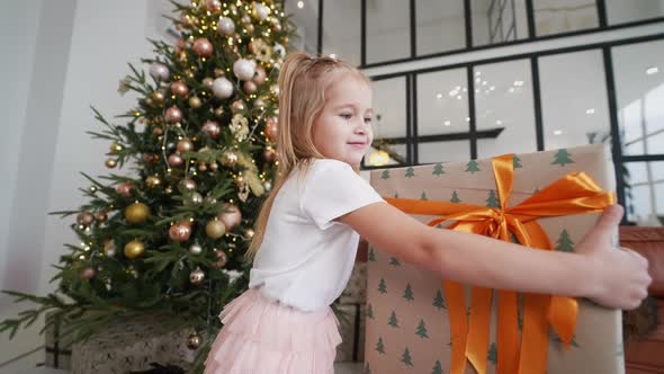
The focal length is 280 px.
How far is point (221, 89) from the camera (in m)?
1.270
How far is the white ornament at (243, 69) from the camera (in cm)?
128.3
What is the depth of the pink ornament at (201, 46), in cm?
131.2
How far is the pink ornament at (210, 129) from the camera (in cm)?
125.8
